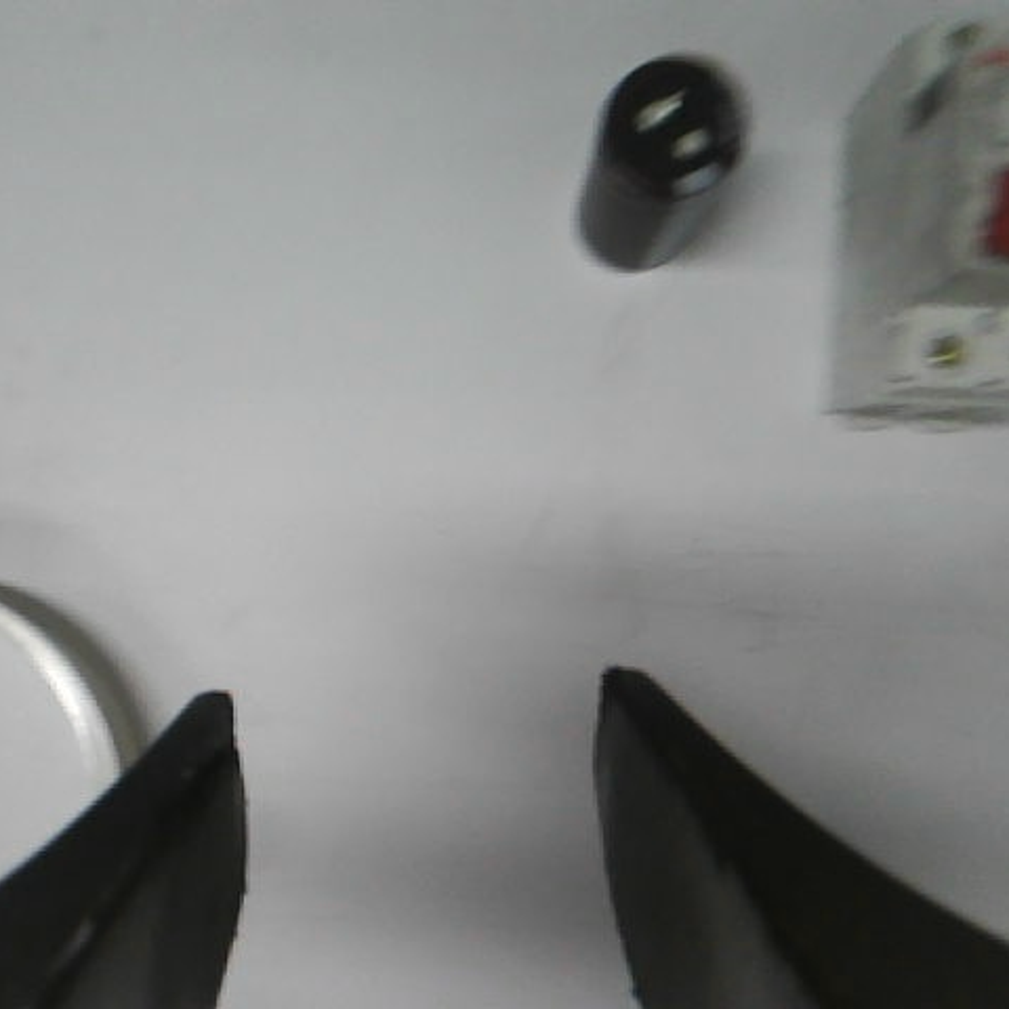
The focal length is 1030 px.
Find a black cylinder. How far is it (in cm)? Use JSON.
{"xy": [671, 127], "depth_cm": 21.1}
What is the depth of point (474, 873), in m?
0.244
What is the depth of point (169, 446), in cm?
25.9
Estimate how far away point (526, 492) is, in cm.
25.4
